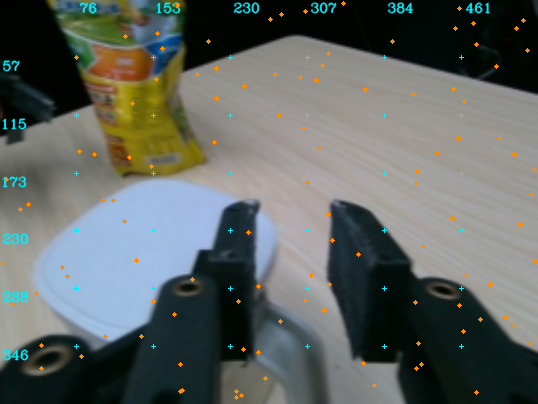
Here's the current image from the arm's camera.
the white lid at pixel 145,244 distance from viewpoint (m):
0.140
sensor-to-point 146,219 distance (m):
0.151
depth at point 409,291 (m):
0.071
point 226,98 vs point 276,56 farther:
point 276,56
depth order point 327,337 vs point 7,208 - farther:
point 7,208
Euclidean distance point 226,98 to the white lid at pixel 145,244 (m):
0.401
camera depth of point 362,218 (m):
0.090
